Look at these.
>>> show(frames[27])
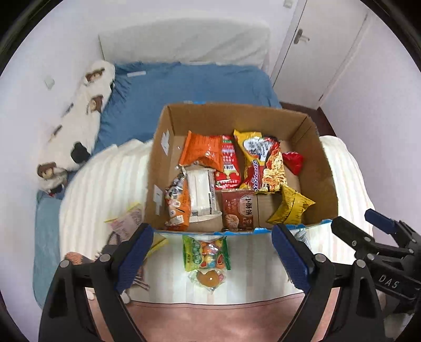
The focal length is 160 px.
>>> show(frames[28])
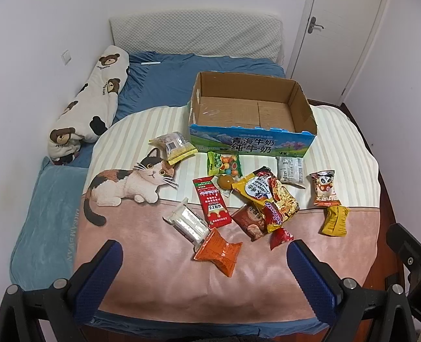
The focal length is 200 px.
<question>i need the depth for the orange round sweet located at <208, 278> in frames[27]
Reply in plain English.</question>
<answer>Depth: 276 millimetres.</answer>
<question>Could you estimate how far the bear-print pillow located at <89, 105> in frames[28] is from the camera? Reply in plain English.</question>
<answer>Maybe 1024 millimetres.</answer>
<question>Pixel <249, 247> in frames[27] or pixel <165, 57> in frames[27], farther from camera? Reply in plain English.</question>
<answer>Pixel <165, 57> in frames[27], I'd say.</answer>
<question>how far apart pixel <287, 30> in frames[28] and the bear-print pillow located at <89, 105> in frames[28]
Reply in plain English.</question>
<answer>My estimate is 1780 millimetres.</answer>
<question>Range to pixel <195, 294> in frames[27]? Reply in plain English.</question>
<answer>Looks like 261 millimetres.</answer>
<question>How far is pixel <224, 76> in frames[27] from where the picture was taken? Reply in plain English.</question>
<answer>The camera is 1114 millimetres from pixel <224, 76> in frames[27].</answer>
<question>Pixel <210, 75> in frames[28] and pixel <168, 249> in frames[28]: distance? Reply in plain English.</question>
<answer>~539 millimetres</answer>
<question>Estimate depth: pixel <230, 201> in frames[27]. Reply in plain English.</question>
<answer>It's roughly 309 millimetres from the lens.</answer>
